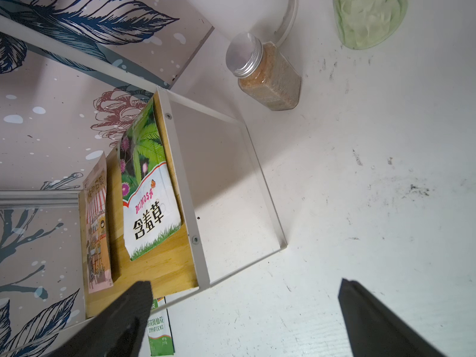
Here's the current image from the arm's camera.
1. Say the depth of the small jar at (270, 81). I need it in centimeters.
23.5
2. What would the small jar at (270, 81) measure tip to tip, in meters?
0.116
